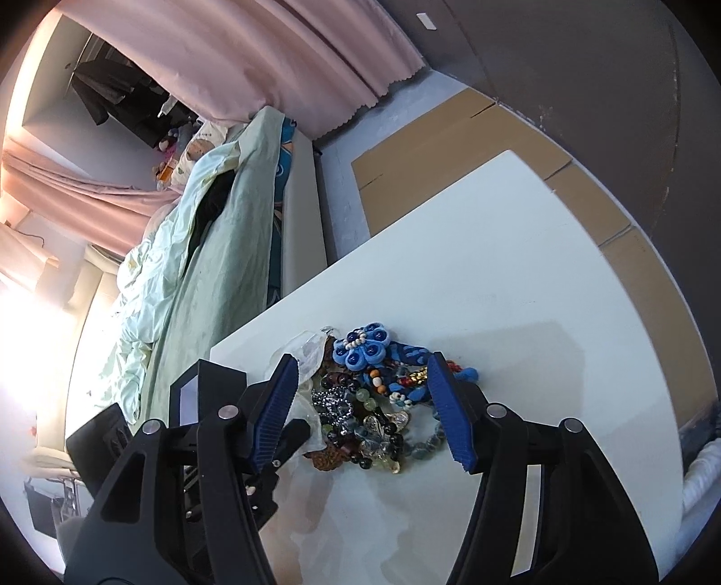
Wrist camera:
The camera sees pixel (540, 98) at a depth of 51 cm.
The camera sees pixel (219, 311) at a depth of 45 cm.
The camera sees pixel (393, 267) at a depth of 22 cm.
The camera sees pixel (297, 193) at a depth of 92 cm.
